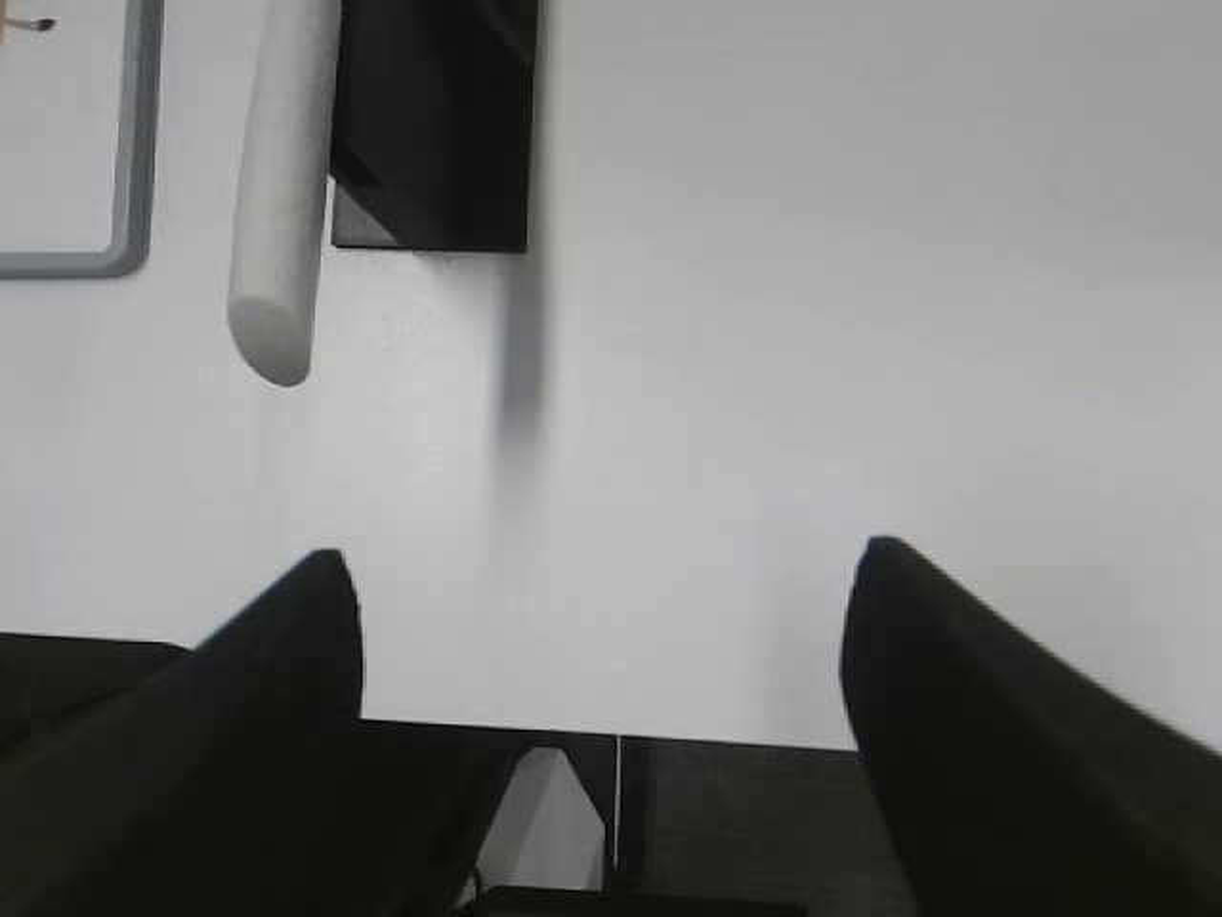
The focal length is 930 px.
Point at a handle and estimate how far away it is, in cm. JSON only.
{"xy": [285, 190], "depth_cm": 23.1}
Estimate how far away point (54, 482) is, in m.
0.383
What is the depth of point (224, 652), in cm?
9.1
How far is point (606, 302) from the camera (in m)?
0.373
